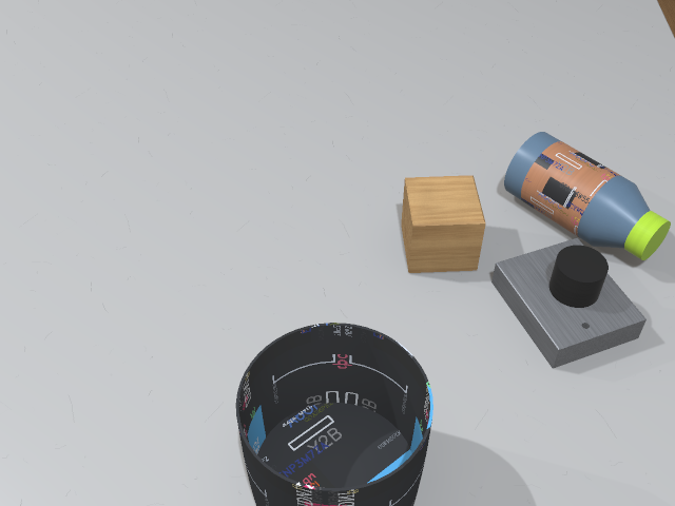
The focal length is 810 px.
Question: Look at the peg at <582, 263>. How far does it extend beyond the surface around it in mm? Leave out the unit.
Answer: 23

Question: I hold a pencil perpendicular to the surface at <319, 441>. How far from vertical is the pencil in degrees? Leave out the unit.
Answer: 0

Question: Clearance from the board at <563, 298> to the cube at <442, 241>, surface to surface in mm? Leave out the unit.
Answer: 13

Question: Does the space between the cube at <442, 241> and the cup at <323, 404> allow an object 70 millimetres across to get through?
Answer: Yes.

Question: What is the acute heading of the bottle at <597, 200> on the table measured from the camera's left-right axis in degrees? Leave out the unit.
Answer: 48

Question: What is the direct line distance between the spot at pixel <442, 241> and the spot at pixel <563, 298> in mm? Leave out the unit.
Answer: 82

